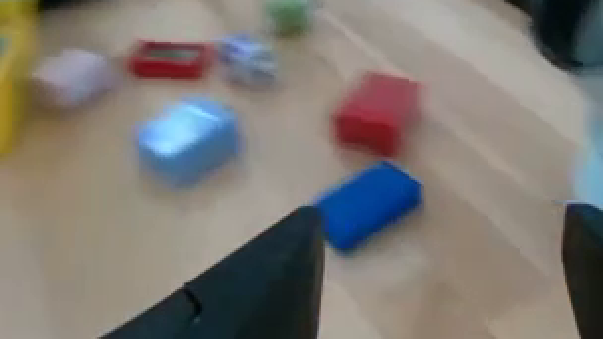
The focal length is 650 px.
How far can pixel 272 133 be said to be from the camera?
46.6 centimetres

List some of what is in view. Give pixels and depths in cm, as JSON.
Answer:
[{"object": "tiny green block", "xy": [286, 12], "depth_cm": 56.0}]

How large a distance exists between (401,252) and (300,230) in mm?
280

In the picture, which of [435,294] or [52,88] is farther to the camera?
[52,88]

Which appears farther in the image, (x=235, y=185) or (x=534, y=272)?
(x=235, y=185)

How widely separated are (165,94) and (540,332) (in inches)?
13.19

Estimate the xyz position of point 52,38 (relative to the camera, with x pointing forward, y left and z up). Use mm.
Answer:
(608, 222, 119)

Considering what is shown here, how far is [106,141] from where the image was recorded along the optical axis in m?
0.480

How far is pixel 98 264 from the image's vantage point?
0.390 m

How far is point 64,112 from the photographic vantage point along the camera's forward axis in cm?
51.4

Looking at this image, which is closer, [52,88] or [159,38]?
[52,88]

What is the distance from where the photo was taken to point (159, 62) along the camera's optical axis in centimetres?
53.3

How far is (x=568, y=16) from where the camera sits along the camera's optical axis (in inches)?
12.28

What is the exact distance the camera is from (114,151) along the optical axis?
47.1 cm

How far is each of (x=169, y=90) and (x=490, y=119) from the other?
25.2 centimetres

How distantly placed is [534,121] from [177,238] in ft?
0.826

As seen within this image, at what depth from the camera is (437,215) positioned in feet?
1.260

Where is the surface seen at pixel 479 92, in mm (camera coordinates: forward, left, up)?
(475, -135, 59)
